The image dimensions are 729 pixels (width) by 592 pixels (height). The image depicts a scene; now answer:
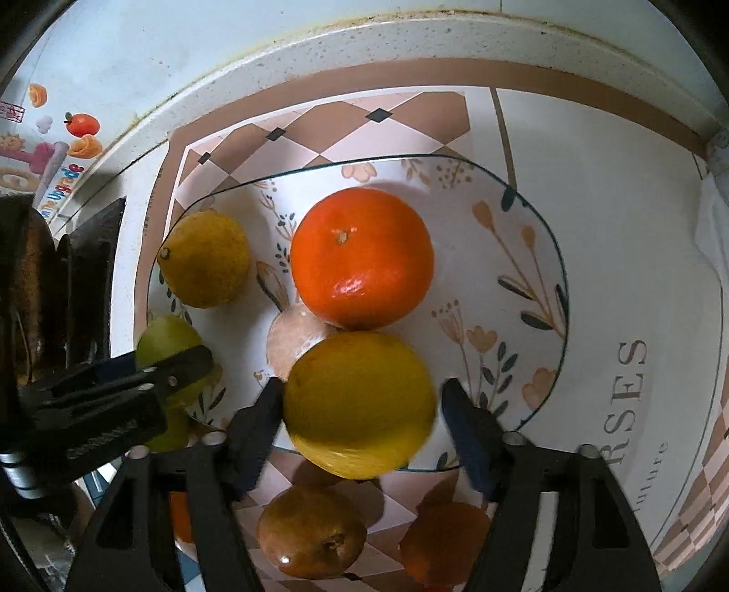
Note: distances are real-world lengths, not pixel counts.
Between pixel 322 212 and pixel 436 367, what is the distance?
9.4 centimetres

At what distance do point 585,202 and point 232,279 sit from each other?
21.8cm

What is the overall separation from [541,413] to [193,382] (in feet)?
0.65

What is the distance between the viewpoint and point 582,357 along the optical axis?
12.5 cm

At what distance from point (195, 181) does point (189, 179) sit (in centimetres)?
1.3

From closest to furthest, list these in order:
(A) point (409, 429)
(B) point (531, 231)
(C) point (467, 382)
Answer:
1. (A) point (409, 429)
2. (B) point (531, 231)
3. (C) point (467, 382)

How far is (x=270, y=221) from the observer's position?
167 mm

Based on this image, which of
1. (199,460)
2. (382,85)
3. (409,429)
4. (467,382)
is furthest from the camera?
(382,85)

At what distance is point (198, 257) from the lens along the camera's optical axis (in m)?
0.13

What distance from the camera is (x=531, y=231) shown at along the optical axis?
113 mm

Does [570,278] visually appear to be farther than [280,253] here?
No

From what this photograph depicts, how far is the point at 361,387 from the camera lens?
0.299 ft

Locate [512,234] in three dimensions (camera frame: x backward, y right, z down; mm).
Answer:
(-121, 73, -36)

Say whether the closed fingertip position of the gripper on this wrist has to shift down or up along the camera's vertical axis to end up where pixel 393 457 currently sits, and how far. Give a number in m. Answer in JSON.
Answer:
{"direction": "down", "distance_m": 0.018}

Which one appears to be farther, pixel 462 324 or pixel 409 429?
pixel 462 324

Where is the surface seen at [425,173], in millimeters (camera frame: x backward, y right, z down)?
(-130, 32, -69)

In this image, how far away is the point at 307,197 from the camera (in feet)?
0.50

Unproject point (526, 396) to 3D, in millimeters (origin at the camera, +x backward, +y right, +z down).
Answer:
(-112, 77, 42)

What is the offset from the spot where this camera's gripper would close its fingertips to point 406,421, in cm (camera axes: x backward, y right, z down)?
(3.8, 1.4, 0.2)

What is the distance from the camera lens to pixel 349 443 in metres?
0.09

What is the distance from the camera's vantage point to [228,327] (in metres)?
0.18

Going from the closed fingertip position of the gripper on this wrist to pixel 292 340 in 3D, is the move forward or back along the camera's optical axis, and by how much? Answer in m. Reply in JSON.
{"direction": "forward", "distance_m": 0.035}

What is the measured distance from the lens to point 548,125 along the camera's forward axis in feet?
0.42

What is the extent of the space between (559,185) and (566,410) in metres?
0.14

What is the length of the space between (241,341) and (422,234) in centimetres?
13.5

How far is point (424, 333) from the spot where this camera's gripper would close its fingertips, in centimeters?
4.2
